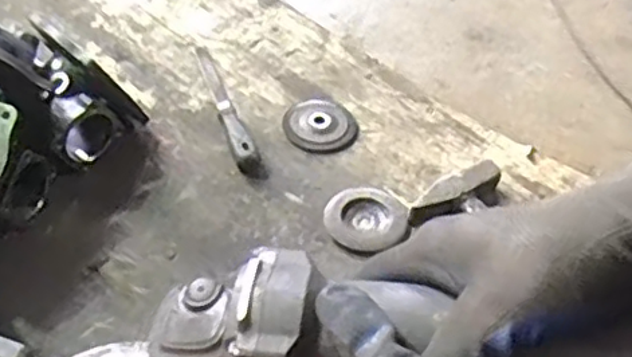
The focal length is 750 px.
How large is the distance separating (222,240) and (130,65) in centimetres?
36.1

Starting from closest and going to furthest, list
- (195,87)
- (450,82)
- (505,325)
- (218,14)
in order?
(505,325)
(195,87)
(218,14)
(450,82)

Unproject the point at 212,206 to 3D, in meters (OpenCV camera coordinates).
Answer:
(-0.124, 0.033, 0.908)

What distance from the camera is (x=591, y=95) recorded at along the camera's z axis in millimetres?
1329

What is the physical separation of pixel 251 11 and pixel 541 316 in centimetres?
96.9

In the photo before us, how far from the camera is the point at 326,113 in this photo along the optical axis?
101.6cm

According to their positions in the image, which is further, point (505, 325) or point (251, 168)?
point (251, 168)

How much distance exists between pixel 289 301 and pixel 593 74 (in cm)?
118.7

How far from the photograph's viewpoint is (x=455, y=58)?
1.399m

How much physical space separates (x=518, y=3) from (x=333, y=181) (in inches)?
31.62

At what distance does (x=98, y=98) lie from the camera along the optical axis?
91.2 centimetres

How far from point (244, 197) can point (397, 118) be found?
0.253 m

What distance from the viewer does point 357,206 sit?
0.908 metres

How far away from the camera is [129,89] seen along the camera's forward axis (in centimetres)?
105.3

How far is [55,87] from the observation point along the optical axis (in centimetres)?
90.6

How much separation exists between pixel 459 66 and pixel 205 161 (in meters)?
0.609

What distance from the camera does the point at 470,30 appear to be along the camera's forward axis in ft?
4.784

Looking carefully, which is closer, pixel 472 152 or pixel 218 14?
pixel 472 152

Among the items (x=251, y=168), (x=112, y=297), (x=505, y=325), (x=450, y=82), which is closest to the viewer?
(x=505, y=325)

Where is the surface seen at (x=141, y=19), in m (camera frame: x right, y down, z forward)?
(-0.270, -0.246, 1.172)

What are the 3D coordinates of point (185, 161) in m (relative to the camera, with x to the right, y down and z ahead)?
(-0.165, -0.021, 0.958)

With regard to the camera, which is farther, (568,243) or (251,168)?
(251,168)

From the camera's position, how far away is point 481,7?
59.97 inches
